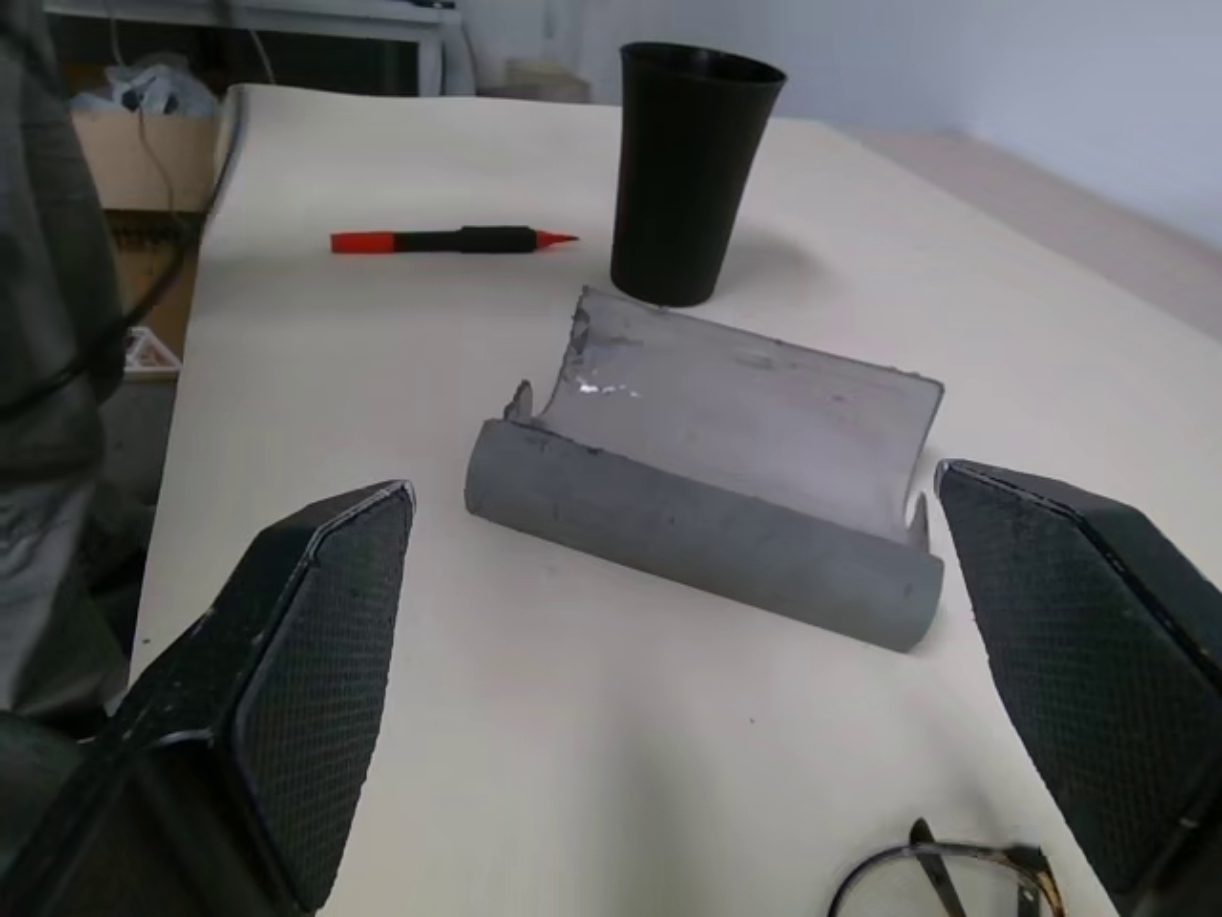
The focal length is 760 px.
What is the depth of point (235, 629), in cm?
6.2
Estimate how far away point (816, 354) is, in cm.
29.2
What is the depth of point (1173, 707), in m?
0.061
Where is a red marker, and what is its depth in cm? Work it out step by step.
Location: (472, 239)
Endpoints: (331, 239), (575, 239)
Size in pixels = 575 − 331 = 244 px
Real size ≈ 14.0 cm
Depth = focal length × real size ÷ size in pixels = 760 × 14.0 ÷ 244 = 43.6 cm
